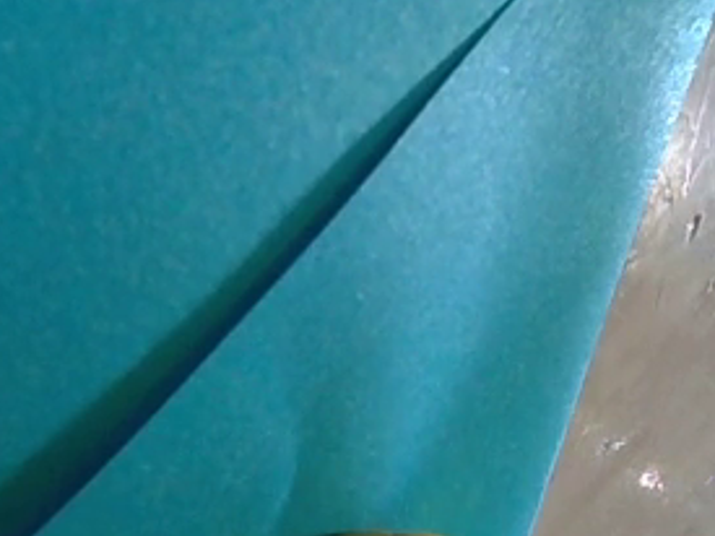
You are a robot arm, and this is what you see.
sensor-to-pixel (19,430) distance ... 2.5in
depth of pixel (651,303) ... 4.5in
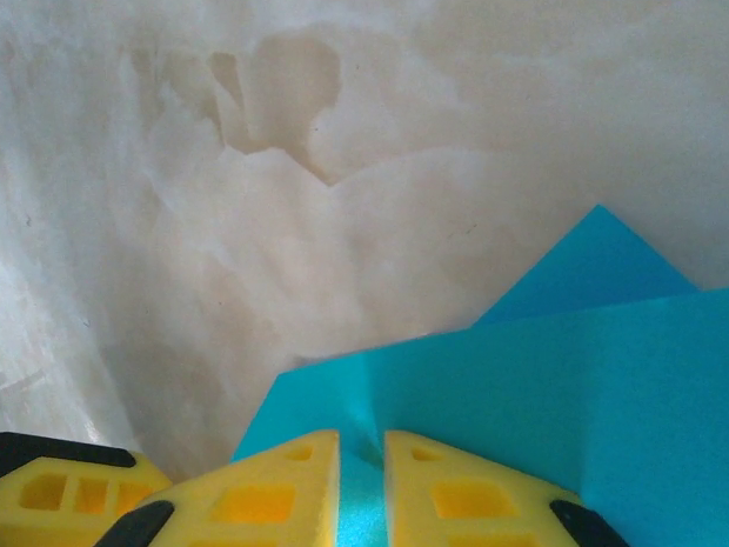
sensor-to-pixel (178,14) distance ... 4.5in
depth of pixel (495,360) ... 2.9in
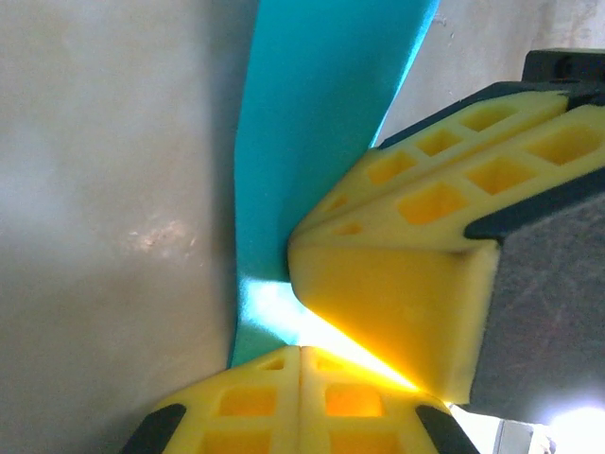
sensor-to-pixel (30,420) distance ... 2.0in
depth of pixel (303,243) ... 2.9in
